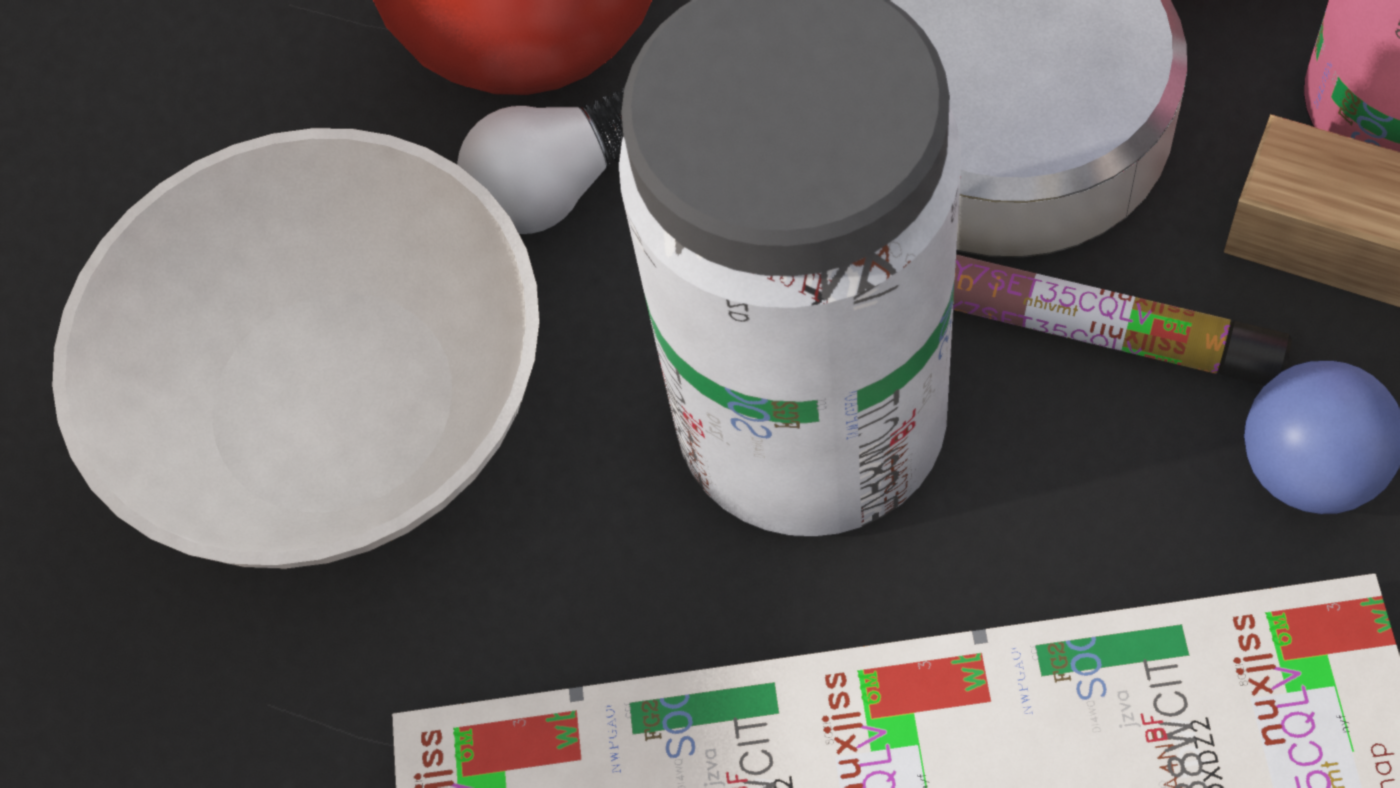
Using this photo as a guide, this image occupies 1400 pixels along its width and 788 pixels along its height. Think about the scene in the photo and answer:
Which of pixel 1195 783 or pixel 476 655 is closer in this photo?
pixel 1195 783

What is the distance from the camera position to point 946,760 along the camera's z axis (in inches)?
17.22

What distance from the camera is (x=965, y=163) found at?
47.6 cm

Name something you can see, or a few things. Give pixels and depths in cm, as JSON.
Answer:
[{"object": "bulb", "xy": [542, 157], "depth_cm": 49.4}, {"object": "ball", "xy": [1324, 437], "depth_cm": 44.0}]

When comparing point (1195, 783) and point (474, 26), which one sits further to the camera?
point (474, 26)

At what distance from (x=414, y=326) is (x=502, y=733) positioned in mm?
113

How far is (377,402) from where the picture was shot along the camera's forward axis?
497 millimetres

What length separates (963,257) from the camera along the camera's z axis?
0.49 m

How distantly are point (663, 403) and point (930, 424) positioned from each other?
7.6cm

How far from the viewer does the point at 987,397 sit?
487 millimetres

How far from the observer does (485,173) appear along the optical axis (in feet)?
1.62

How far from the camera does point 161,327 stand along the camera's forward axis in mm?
497

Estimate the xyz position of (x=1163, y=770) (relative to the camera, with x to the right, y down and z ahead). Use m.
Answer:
(0.100, 0.081, 0.432)

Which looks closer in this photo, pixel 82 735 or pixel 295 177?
pixel 82 735

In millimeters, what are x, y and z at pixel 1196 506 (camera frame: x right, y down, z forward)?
(117, 26, 470)

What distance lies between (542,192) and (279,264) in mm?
71

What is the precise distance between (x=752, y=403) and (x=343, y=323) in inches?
5.62

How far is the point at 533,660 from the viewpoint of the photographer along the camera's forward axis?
467 mm
